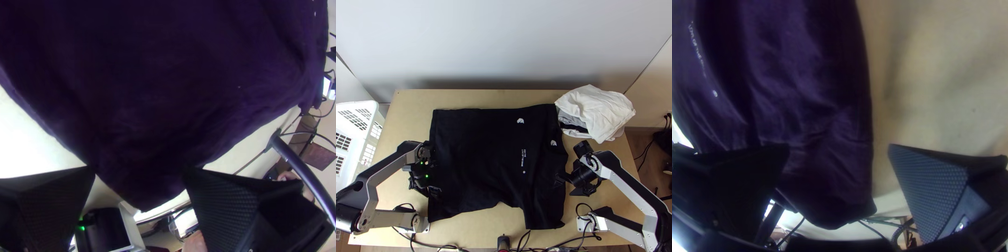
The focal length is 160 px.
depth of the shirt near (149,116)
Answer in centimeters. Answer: 10.3 cm
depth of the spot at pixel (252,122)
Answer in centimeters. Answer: 16.4 cm
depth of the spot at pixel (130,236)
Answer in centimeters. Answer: 13.6 cm
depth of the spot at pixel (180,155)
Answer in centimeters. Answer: 13.5 cm
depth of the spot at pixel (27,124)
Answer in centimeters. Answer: 7.2 cm
